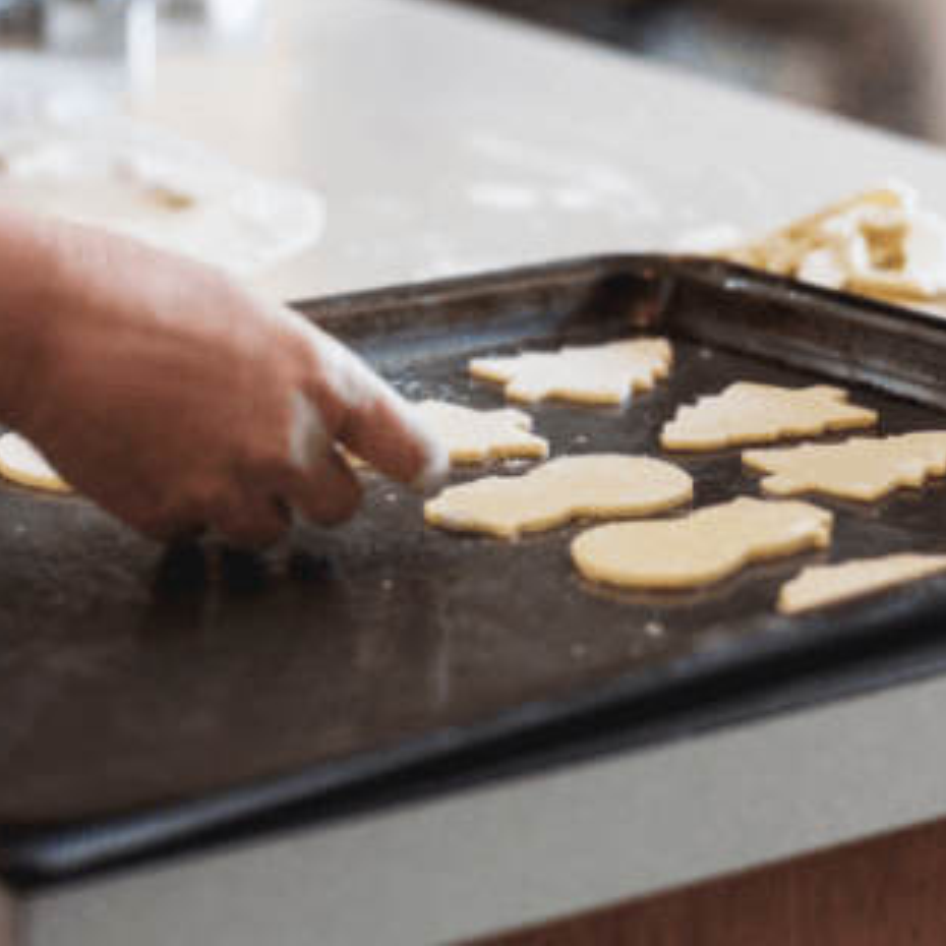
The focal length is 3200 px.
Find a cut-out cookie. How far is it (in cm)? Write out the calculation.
Pixel: (563, 495)
Endpoints: (425, 514), (688, 477)
Size in the image = sqrt((688 - 425)**2 + (514 - 477)**2) = 266 px
True size ~ 7.1 cm
Depth = focal length * true size / size in the image = 3200 * 7.1 / 266 = 85.4 cm
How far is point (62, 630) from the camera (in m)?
0.78
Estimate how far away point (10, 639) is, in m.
0.77
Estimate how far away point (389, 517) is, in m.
0.85
